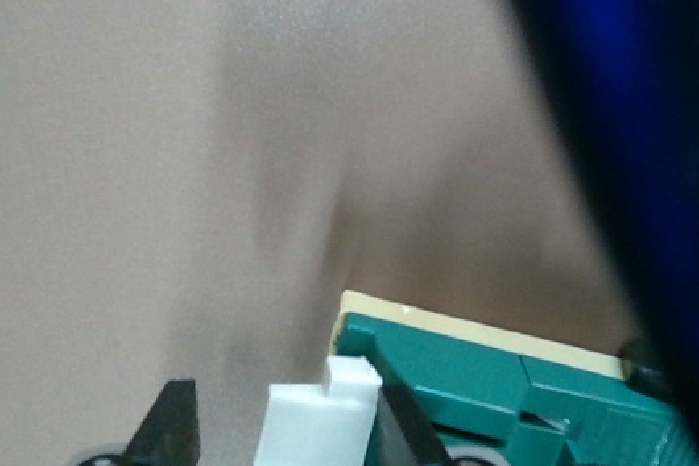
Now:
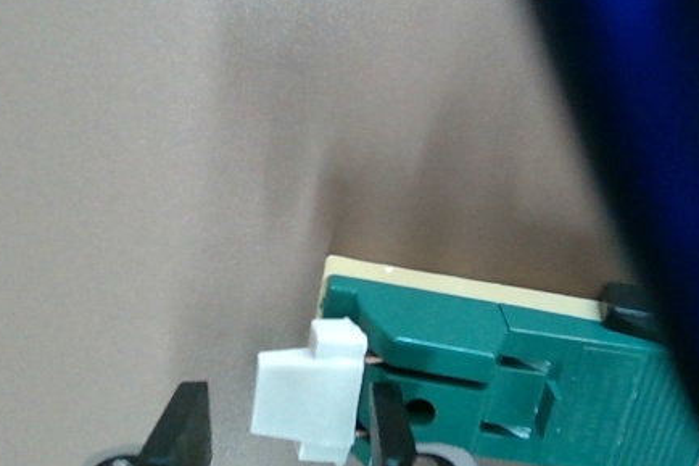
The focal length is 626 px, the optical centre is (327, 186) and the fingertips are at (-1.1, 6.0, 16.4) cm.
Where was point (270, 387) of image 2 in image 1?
[278, 422]
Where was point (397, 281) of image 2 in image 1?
[414, 323]
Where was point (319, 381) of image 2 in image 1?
[329, 420]
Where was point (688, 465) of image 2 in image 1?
out of view
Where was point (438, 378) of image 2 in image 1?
[455, 431]
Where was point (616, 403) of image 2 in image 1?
out of view
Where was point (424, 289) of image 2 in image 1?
[443, 334]
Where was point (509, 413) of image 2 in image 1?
out of view
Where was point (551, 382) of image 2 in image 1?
[571, 443]
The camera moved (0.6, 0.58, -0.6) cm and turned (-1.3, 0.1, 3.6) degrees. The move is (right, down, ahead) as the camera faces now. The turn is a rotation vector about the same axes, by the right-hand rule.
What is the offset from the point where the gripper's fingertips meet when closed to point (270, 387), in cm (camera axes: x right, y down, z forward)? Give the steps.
Same point in image 1: (278, 422)
Lens distortion: small
Without the rotation = (278, 422) rotated by (1.3, -0.1, -3.6) degrees = (292, 409)
Shift in x = 292 − 270 = 22 px
Pixels from centre = 292 − 327 = -35 px
Depth = (focal length × move right − pixels from centre × move ahead) / shift = (626 × 0.6 − (-35) × (-0.6)) / 22 = (375.6 − 21) / 22 = 354.6 / 22 = 16.1 cm
Right of the camera = (x − centre x) × depth / focal length = (270 − 327) × 16.1 / 626 = -1.5 cm
Down from the camera = (y − centre y) × depth / focal length = (387 − 186) × 16.1 / 626 = 5.2 cm
From the fingertips = (right, down, depth) − fingertips = (-1.5, 5.2, 16.1) − (-1.1, 6.0, 16.4) = (-0.4, -0.8, -0.3) cm
Between the fingers? yes
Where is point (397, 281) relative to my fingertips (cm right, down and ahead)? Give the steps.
Same point in image 1: (414, 323)
Lens distortion: small
Without the rotation = (414, 323) rotated by (1.3, -0.1, -3.6) degrees = (420, 303)
Shift in x = 420 − 397 = 23 px
Pixels from centre = 420 − 327 = 93 px
Depth = (focal length × move right − pixels from centre × move ahead) / shift = (626 × 0.6 − 93 × (-0.6)) / 23 = (375.6 − (-55.8)) / 23 = 431.4 / 23 = 18.8 cm
Right of the camera = (x − centre x) × depth / focal length = (397 − 327) × 18.8 / 626 = 2.1 cm
Down from the camera = (y − centre y) × depth / focal length = (281 − 186) × 18.8 / 626 = 2.9 cm
From the fingertips = (right, down, depth) − fingertips = (2.1, 2.9, 18.8) − (-1.1, 6.0, 16.4) = (3.2, -3.1, 2.4) cm
Between the fingers? no
